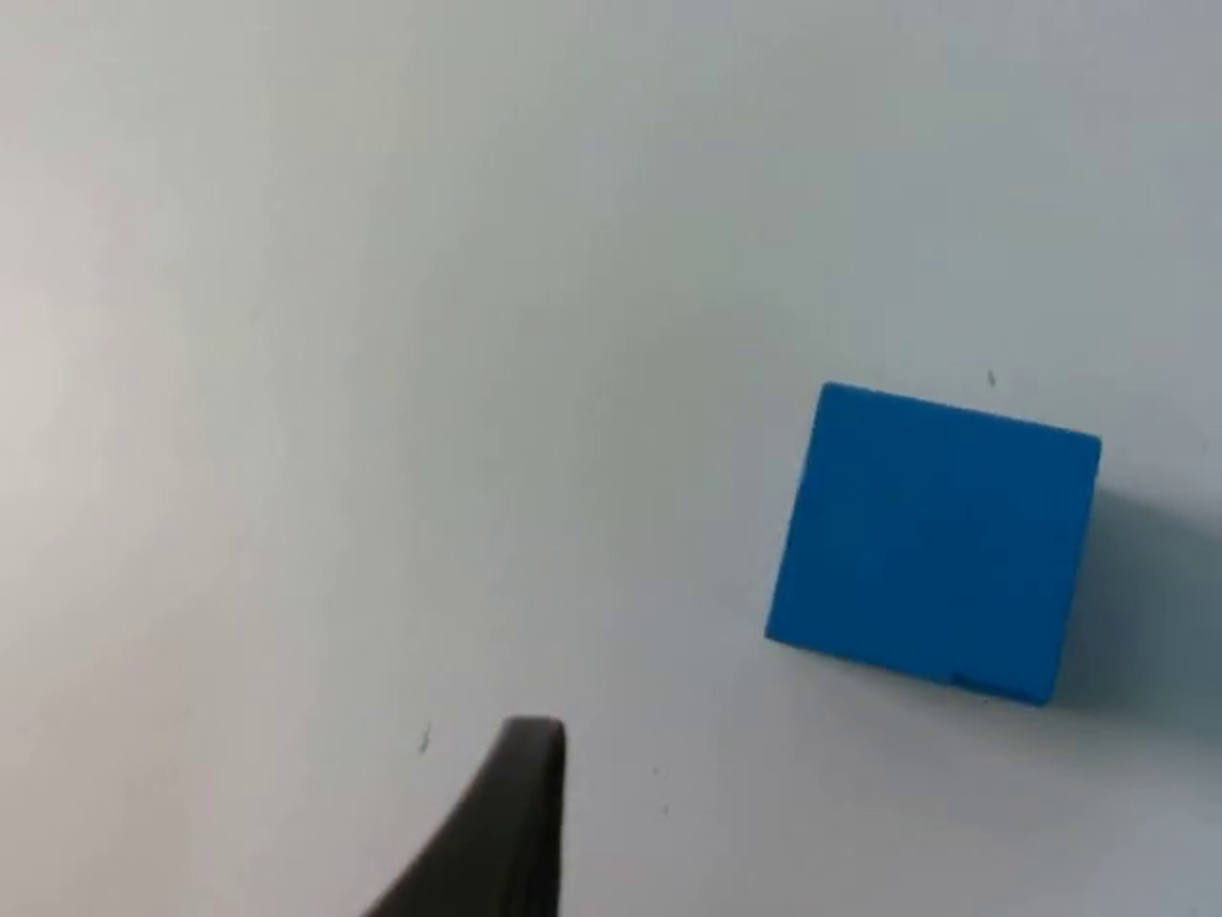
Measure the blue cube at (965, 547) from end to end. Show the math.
True span ≈ 5.1 cm
Endpoints: (795, 510), (1076, 572)
Apparent span = √((1076 − 795)² + (572 − 510)²) = 288 px
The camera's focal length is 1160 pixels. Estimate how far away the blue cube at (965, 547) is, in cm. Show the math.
Distance = focal length × true span ÷ apparent span = 1160 × 5.1 ÷ 288 = 20.5 cm
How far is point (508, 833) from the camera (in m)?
0.091
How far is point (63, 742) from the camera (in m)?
0.290
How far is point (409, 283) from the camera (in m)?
0.299
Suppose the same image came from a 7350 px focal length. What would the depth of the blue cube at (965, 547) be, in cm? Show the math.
Distance = focal length × true span ÷ apparent span = 7350 × 5.1 ÷ 288 = 130.2 cm
